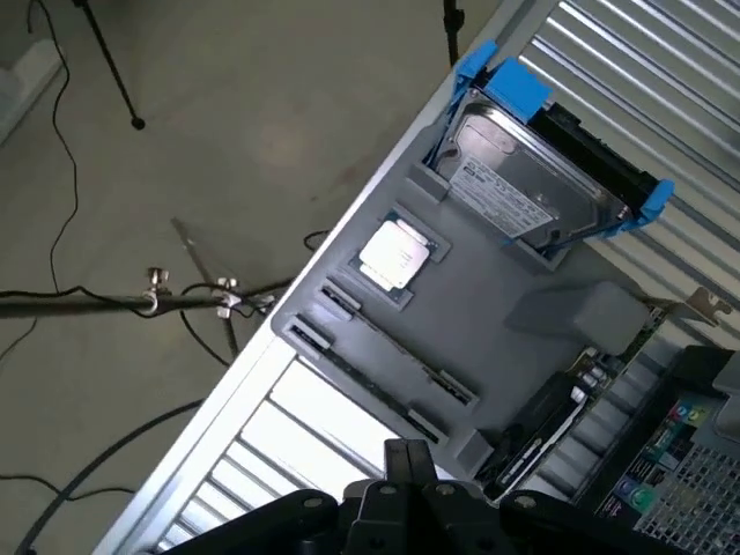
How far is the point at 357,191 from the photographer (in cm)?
125.0

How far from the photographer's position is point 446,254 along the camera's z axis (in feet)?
1.168

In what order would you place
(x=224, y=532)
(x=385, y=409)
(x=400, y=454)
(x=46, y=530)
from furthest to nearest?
(x=46, y=530)
(x=385, y=409)
(x=400, y=454)
(x=224, y=532)

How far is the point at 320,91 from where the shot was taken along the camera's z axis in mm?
1271

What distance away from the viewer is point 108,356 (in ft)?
4.028

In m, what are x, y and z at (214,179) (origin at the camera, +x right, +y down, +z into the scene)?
(-0.428, -0.285, 1.255)

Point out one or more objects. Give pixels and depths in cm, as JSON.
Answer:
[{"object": "loose CPU", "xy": [397, 251], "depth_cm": 34.3}, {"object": "blue bracket", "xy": [517, 89], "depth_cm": 20.7}, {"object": "grey parts tray", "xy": [510, 312], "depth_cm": 35.4}, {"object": "long thin strip", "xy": [394, 341], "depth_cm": 35.1}]

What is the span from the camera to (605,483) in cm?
33.9

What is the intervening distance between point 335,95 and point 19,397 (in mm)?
1204

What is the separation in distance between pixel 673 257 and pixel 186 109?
126.6 centimetres

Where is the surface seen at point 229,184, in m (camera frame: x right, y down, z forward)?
(-0.385, -0.272, 1.254)

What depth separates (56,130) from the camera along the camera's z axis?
1269 millimetres

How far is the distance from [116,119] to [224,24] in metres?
0.407

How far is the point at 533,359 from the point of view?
352 millimetres

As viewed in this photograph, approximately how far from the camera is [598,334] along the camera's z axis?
0.712 ft

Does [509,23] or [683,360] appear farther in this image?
[509,23]

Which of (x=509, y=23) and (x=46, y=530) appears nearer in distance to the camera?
(x=509, y=23)

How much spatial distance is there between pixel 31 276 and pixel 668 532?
1.485 meters
